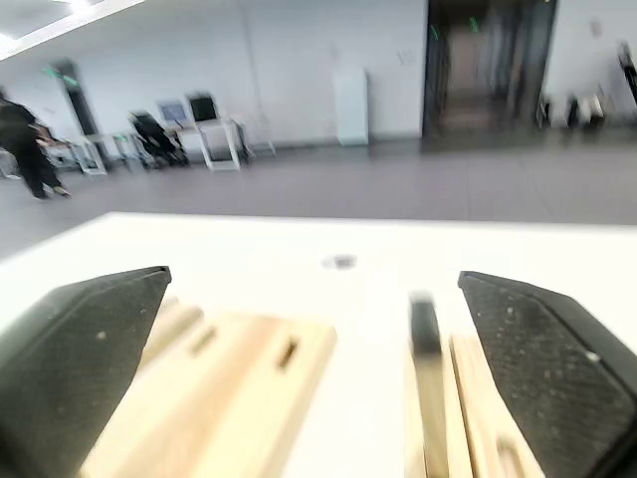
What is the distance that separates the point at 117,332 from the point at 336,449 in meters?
0.191

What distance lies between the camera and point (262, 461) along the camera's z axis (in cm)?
19.6

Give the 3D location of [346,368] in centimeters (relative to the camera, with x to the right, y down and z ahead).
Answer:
(2.6, 10.0, 26.9)

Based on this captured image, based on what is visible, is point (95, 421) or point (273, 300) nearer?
point (95, 421)

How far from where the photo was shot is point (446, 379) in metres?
0.227

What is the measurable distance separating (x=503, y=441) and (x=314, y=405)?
0.424 feet

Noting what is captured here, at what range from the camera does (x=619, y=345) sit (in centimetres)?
5.4

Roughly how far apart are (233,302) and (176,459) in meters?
0.191

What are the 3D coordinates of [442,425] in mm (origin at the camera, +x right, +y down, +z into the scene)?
(77, 104, 185)

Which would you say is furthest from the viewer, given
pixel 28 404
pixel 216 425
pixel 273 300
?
pixel 273 300

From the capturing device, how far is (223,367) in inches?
10.63

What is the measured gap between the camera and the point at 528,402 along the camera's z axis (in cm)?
6.7

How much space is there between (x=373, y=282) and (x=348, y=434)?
7.74 inches

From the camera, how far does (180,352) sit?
0.967ft

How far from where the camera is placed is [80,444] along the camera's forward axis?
6.4 cm

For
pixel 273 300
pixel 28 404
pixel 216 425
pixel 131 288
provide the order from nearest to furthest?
pixel 28 404 < pixel 131 288 < pixel 216 425 < pixel 273 300

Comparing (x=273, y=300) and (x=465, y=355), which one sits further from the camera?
(x=273, y=300)

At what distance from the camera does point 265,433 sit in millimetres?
212

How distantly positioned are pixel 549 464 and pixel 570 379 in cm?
2.1

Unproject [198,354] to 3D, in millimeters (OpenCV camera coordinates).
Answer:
(-113, 93, 289)

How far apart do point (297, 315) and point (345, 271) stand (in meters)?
0.105

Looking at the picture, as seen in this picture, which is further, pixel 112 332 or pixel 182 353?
pixel 182 353

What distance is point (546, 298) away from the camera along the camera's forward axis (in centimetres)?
6.5
